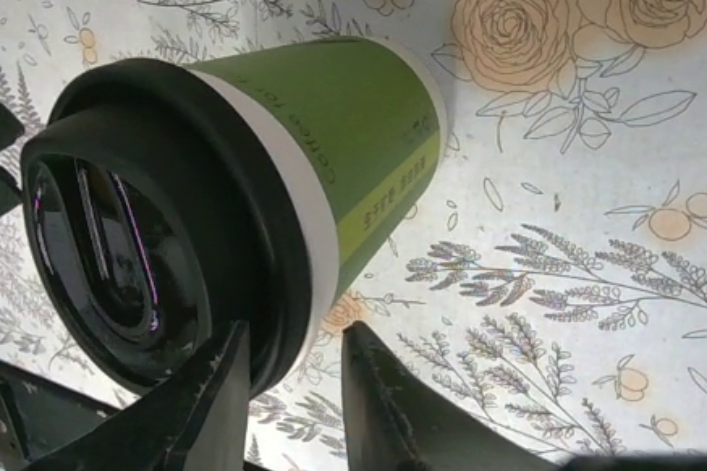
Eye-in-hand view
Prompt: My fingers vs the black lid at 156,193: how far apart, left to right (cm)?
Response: Left: 2.8 centimetres.

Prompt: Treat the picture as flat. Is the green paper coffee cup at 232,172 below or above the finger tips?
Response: Above.

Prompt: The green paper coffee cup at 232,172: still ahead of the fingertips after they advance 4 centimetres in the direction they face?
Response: No.

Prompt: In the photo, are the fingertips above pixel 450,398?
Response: Yes.

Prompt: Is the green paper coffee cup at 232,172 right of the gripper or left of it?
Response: Left.

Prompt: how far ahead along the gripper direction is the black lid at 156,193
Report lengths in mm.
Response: Roughly 16 millimetres.

